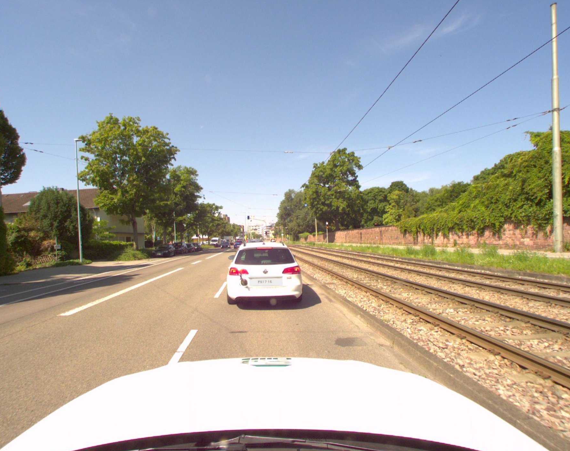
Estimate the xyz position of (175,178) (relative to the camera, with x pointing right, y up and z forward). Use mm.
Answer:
(-16251, 6686, 44717)

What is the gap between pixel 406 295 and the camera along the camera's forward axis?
8.03 meters

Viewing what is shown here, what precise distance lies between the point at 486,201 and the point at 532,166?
10.4ft

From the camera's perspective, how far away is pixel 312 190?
54658mm

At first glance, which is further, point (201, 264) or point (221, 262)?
point (221, 262)

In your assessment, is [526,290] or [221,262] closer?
[526,290]

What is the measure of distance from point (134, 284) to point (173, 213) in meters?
43.1

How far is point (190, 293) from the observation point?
8.69 metres

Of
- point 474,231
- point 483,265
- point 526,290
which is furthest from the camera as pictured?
point 474,231

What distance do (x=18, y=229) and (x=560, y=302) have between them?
108ft

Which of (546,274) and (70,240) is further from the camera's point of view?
(70,240)

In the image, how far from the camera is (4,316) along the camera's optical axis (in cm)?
649

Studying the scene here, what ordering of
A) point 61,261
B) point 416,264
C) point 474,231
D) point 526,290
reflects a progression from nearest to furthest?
point 526,290
point 416,264
point 474,231
point 61,261

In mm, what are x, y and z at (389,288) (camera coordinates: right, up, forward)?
(2973, -1811, 9193)

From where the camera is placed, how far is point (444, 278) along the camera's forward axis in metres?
10.4

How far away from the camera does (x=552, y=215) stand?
16.6 m

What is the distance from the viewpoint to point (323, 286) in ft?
29.1

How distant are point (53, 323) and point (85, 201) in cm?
4391

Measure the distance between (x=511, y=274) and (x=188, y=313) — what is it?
34.1 feet

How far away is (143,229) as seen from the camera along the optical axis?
52154 millimetres

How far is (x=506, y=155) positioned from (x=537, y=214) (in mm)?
4541

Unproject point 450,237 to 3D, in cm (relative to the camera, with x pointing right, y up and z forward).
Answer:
(1225, -97, 2434)

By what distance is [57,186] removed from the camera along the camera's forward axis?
27415 mm
